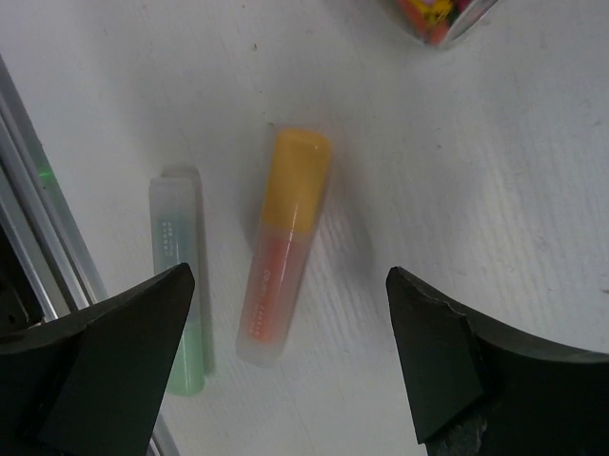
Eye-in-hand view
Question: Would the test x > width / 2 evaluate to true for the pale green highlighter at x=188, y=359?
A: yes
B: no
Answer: B: no

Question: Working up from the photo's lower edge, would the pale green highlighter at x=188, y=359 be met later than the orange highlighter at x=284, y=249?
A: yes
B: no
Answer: B: no

